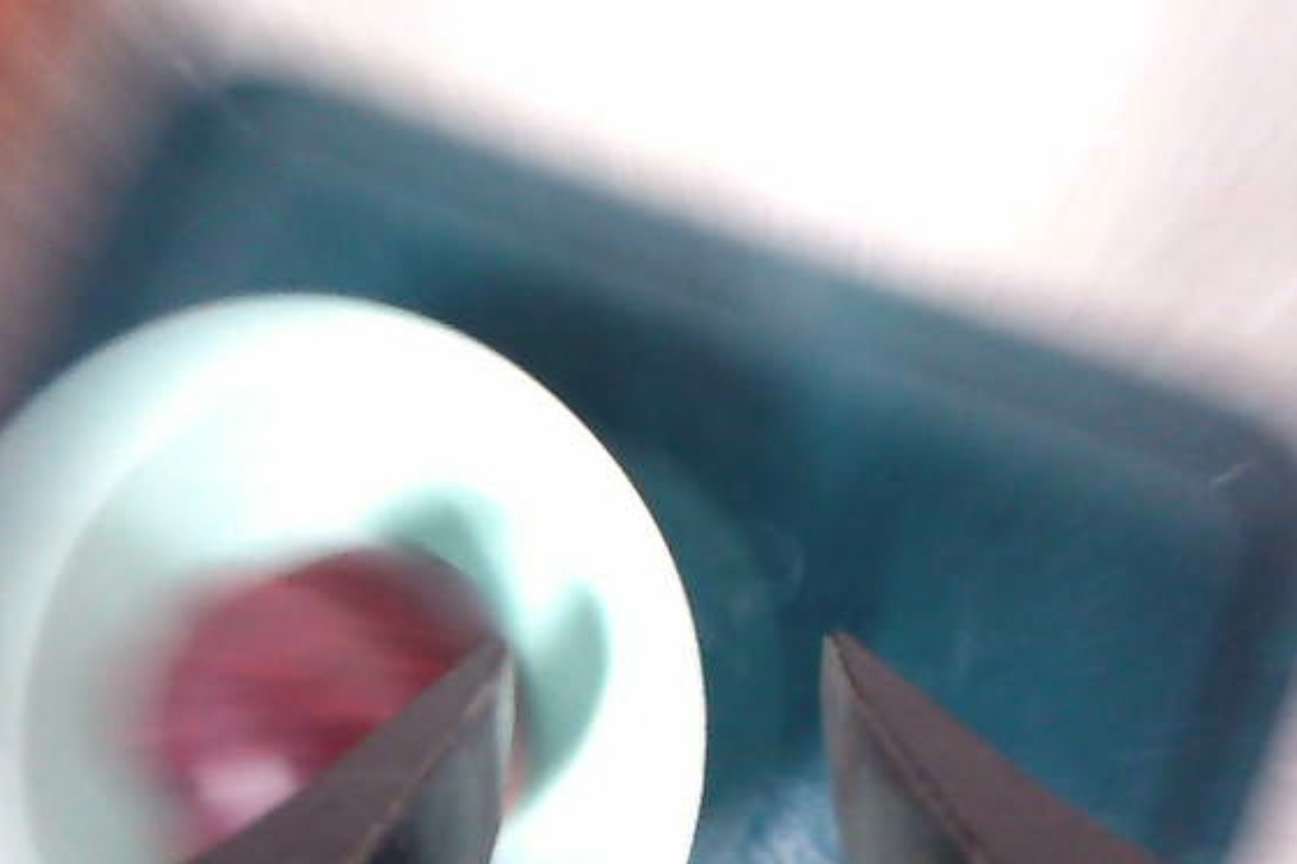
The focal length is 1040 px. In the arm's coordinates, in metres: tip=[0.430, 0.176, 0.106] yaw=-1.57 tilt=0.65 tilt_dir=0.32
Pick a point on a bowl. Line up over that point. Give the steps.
Bowl: pixel (619, 638)
Where the gripper would land: (761, 677)
Offset right in the image ≈ -0.022 m
Offset up in the image ≈ 0.006 m
Image right, in the arm's axes = (cos(yaw), sin(yaw)) = (cos(-1.57), sin(-1.57)) = (0.001, -1.000)
Image up, in the arm's axes = (-sin(yaw), cos(yaw)) = (1.000, 0.001)
Move = offset right × image right + offset up × image up = -0.022 × (0.001, -1.000) + 0.006 × (1.000, 0.001) = (0.006, 0.022) m
Target = tip + move = (0.430, 0.176) + (0.006, 0.022) = (0.436, 0.198) m
Length of the move = √(0.006² + 0.022²) = 0.023 m
Lined up before the move (within 0.02 m)? 0.023 ≥ 0.02, so no
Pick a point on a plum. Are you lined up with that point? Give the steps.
Plum: pixel (286, 693)
Where the gripper would land: (761, 677)
Offset right in the image ≈ -0.075 m
Offset up in the image ≈ -0.004 m
Image right, in the arm's axes = (cos(yaw), sin(yaw)) = (cos(-1.57), sin(-1.57)) = (0.001, -1.000)
Image up, in the arm's axes = (-sin(yaw), cos(yaw)) = (1.000, 0.001)
Move = offset right × image right + offset up × image up = -0.075 × (0.001, -1.000) + (-0.004) × (1.000, 0.001) = (-0.004, 0.075) m
Target = tip + move = (0.430, 0.176) + (-0.004, 0.075) = (0.426, 0.251) m
Length of the move = √((-0.004)² + 0.075²) = 0.075 m
Lined up (within 0.02 m)? 0.075 ≥ 0.02, so no
